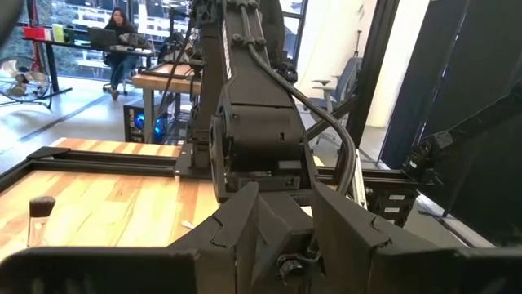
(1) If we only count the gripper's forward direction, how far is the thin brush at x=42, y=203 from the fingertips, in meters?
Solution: 0.148 meters.
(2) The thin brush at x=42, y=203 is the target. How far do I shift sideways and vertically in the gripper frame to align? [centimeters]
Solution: 24.8 centimeters to the left; 9.6 centimeters down.
